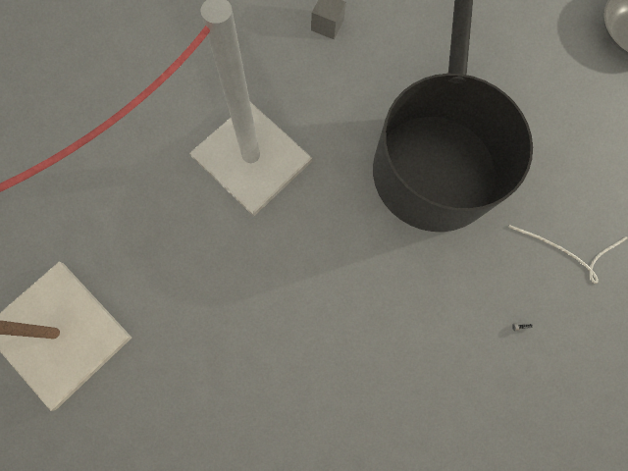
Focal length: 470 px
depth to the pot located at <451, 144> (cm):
62.3
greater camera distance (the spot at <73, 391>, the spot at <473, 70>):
spot at <473, 70>
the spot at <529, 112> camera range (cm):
64.4
